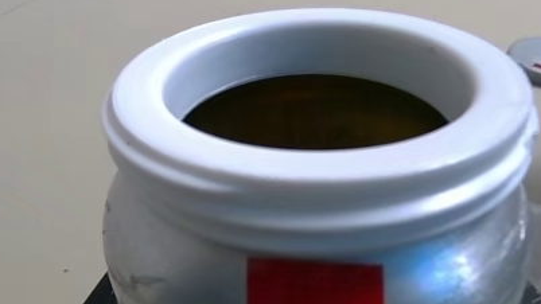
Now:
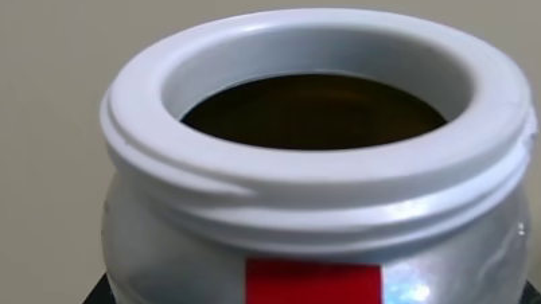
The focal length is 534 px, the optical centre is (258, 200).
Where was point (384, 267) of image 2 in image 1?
moved
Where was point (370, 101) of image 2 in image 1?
on the gripper
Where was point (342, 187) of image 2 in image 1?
moved
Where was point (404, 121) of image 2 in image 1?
on the gripper
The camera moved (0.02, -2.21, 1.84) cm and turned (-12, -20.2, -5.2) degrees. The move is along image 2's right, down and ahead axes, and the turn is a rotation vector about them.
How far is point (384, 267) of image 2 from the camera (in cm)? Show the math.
In image 1: it moved, so can't triangulate
Depth ≈ 6.5 cm
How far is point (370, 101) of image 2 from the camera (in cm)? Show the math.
In image 1: it moves with the camera, so can't triangulate
Depth ≈ 9.1 cm
